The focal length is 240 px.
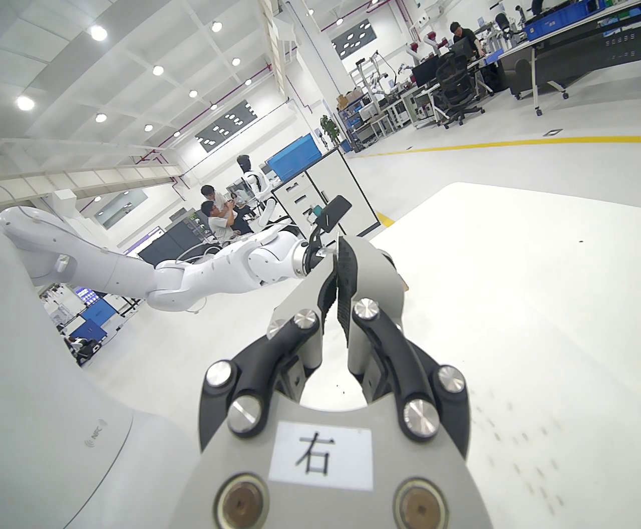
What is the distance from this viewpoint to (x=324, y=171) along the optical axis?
78.69 inches

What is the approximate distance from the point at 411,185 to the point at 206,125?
561.9 centimetres

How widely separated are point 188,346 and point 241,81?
615.9 cm

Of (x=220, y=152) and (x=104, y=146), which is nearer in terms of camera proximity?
(x=104, y=146)

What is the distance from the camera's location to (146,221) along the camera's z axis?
5.702 m

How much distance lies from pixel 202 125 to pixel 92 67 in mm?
3237

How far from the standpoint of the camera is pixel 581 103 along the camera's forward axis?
2.111 m

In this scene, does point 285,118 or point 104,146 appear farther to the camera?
point 285,118

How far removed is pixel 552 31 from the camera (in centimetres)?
186.3

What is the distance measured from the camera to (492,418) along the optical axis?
9.05 inches

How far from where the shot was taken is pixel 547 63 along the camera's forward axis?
2.224 meters

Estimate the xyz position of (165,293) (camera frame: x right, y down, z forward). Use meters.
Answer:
(-0.380, 0.095, 0.545)

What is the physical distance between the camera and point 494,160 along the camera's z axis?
2.272 meters

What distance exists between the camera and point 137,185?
17.785 ft

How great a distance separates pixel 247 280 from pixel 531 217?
1.801ft

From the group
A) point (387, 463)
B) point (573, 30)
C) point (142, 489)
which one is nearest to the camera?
point (387, 463)

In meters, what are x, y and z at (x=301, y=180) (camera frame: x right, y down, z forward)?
(-0.200, -0.591, 1.957)

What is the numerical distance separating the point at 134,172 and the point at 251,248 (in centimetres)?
691.9

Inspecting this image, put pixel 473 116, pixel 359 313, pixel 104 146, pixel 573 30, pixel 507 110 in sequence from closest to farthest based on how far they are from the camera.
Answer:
pixel 359 313
pixel 573 30
pixel 507 110
pixel 473 116
pixel 104 146

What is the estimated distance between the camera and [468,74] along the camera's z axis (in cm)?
372.9

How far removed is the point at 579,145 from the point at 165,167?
744.9cm

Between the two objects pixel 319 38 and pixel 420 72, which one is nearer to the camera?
pixel 420 72

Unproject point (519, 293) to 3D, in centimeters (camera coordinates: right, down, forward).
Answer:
(25.8, 5.5, 31.8)
